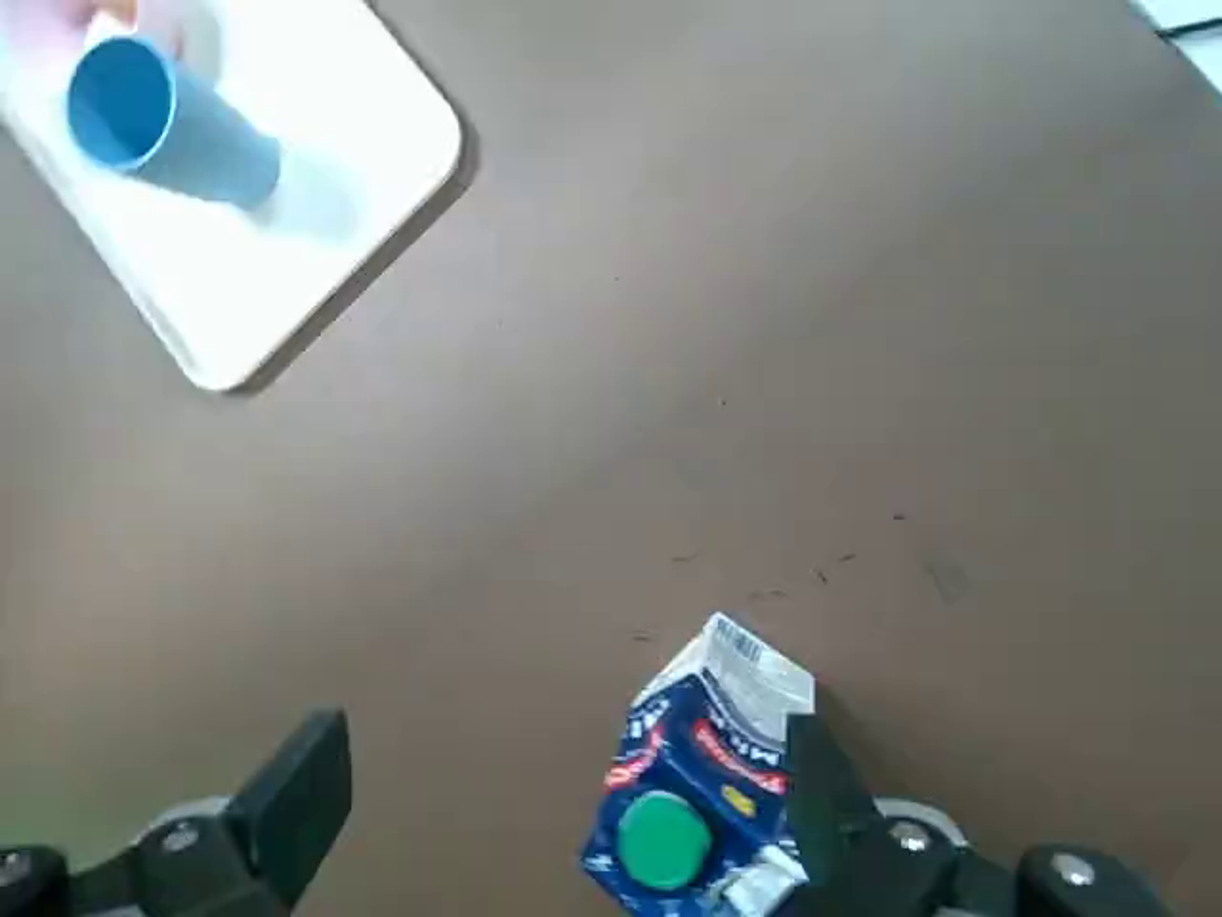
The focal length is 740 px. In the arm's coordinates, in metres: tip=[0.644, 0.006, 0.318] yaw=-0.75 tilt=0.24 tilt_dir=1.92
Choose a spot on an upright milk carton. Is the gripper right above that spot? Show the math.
Upright milk carton: at (699, 786)
Spot straight below the gripper: (707, 544)
Error right in the picture ≈ 0.015 m
Error up in the picture ≈ -0.066 m
Picture right, in the arm's axes = (cos(yaw), sin(yaw)) = (cos(-0.75), sin(-0.75)) = (0.732, -0.682)
Picture up, in the arm's axes = (-sin(yaw), cos(yaw)) = (0.682, 0.732)
Move = error right * picture right + error up * picture up = 0.015 * (0.732, -0.682) + (-0.066) * (0.682, 0.732) = (-0.034, -0.059) m
New position = tip + move = (0.644, 0.006) + (-0.034, -0.059) = (0.610, -0.053) m
Distance to move = sqrt((-0.034)^2 + (-0.059)^2) = 0.068 m
Lined up (within 0.02 m)? 0.068 >= 0.02, so no
